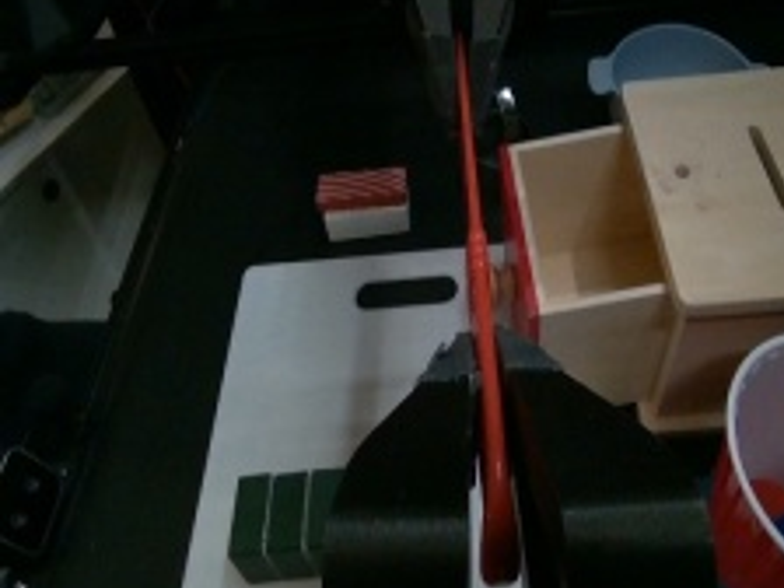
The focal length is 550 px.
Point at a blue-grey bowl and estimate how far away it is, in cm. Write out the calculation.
Position in the image: (666, 61)
Endpoints: (589, 69), (726, 41)
Size in the image = √((726 - 589)² + (69 - 41)²) = 140 px
Real size ≈ 12.5 cm
Distance from the camera = focal length · real size / size in the image = 550 · 12.5 / 140 = 49.1 cm
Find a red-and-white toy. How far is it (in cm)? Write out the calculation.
Position in the image: (365, 201)
Endpoints: (320, 208), (407, 200)
Size in the image = √((407 - 320)² + (208 - 200)²) = 87 px
Real size ≈ 7.0 cm
Distance from the camera = focal length · real size / size in the image = 550 · 7.0 / 87 = 44.3 cm
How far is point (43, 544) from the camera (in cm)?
33.4
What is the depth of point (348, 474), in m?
0.082
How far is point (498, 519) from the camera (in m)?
0.099
